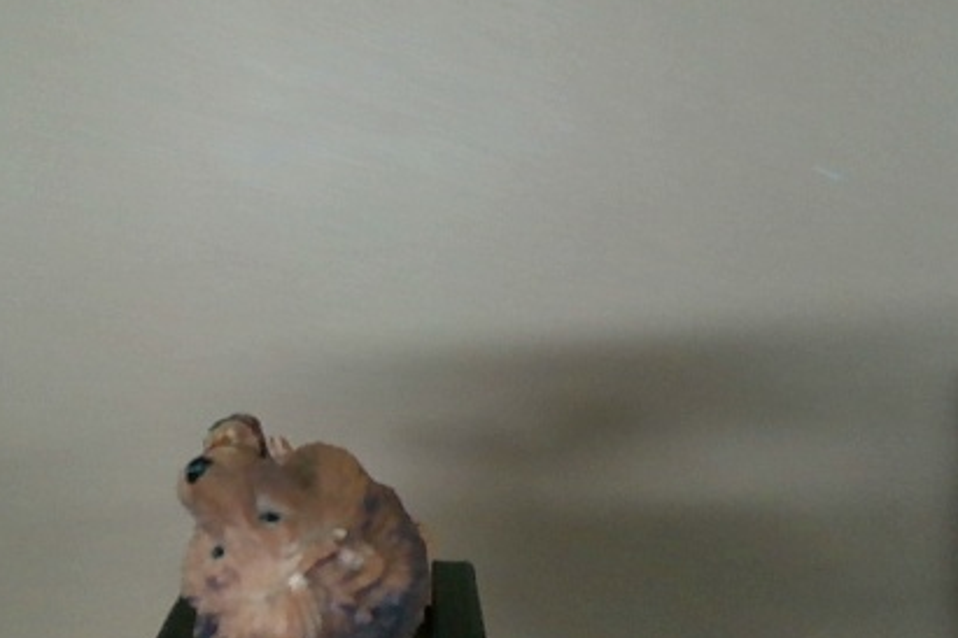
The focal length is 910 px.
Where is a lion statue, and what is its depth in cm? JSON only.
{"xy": [297, 597], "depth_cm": 11.8}
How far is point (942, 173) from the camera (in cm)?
25.3
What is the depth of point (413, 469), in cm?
27.6
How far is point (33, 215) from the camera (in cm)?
28.5
